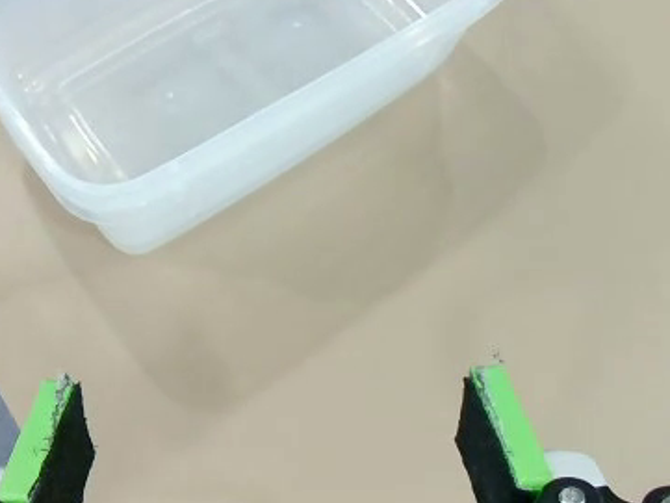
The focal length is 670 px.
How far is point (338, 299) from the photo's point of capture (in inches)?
16.46

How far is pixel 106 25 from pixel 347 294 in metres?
0.25

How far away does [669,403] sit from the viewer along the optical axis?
42.6 centimetres

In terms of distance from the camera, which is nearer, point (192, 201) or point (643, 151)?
point (192, 201)

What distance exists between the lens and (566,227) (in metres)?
0.47

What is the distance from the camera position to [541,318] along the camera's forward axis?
0.43m

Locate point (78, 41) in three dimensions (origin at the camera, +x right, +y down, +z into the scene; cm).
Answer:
(-17.8, -14.7, 43.3)

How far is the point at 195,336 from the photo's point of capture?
395 millimetres

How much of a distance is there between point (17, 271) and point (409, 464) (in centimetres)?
26.9

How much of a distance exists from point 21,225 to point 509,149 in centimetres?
34.6

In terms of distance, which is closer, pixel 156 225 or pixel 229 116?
pixel 156 225

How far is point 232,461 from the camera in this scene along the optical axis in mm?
370

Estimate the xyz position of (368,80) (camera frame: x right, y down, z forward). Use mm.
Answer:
(19, -93, 362)

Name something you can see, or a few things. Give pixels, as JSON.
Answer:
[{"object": "clear plastic tub", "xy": [231, 15]}]

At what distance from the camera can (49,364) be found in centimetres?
37.3

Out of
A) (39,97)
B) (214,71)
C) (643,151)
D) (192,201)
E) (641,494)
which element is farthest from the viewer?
(643,151)

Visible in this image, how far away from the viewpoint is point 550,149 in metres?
0.49

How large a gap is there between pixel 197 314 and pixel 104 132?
0.14 meters
